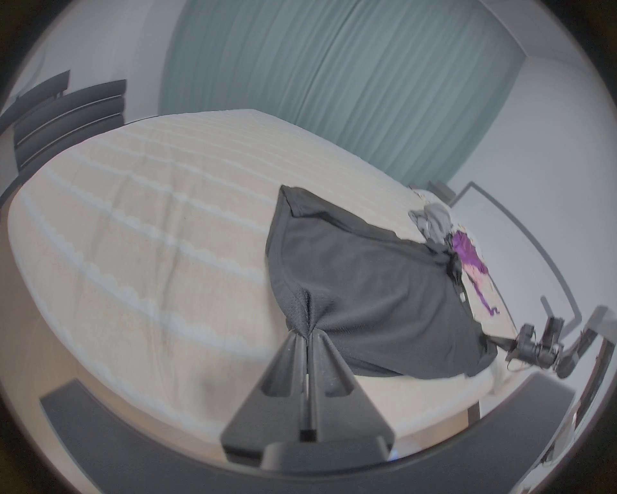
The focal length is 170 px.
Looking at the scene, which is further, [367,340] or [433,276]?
[433,276]

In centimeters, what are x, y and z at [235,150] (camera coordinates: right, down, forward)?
(-18.3, -24.4, 36.8)

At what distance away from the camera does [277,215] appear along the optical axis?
0.257 m

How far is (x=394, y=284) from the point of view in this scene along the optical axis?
10.19 inches

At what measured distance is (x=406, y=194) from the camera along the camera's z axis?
3.316 feet

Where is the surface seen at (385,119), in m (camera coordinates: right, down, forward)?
(0.691, -1.142, 1.183)

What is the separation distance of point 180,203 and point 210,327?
17.4cm

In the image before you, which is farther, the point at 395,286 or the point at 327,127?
the point at 327,127

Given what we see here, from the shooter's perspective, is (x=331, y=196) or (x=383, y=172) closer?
(x=331, y=196)

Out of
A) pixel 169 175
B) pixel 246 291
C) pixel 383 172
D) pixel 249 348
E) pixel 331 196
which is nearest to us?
pixel 249 348

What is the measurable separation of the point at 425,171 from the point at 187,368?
6.988 ft

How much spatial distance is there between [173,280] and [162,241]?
2.10 inches

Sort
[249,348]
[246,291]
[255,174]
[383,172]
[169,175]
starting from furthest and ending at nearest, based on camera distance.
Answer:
[383,172] > [255,174] > [169,175] > [246,291] > [249,348]

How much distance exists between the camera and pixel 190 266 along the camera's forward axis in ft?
0.501

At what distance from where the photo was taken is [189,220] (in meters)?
0.187

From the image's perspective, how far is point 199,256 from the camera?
0.541 ft

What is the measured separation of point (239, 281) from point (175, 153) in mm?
325

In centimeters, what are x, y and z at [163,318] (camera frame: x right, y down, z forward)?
(-12.6, 6.3, 11.0)

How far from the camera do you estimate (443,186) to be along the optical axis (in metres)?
1.452

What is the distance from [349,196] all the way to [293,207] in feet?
0.799

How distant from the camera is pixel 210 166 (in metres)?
0.281

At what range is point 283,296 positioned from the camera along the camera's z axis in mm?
163

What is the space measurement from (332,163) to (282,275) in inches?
24.43
